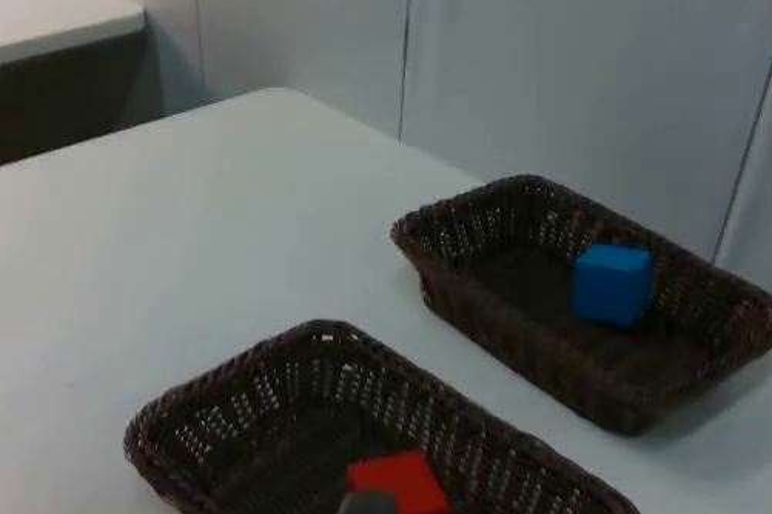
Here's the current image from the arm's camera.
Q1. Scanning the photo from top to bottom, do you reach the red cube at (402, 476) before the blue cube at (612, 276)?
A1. No.

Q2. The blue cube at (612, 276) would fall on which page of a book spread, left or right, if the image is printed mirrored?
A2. Left.

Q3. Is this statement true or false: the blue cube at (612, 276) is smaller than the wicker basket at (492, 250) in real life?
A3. True.

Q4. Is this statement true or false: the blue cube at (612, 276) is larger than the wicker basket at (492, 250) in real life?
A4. False.

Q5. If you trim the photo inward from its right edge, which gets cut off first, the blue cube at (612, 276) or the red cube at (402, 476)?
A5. The blue cube.

